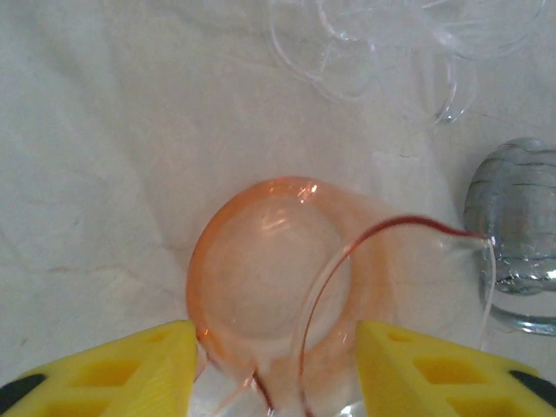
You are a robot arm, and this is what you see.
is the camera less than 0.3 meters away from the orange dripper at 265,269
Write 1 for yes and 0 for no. 1
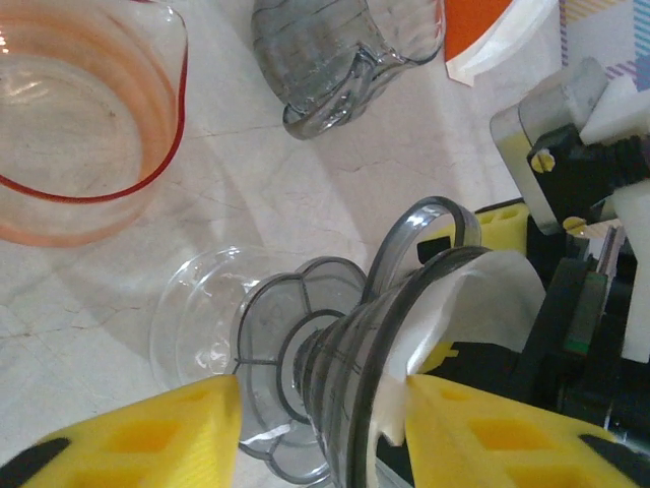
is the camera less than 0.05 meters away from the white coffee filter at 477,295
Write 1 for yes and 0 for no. 0
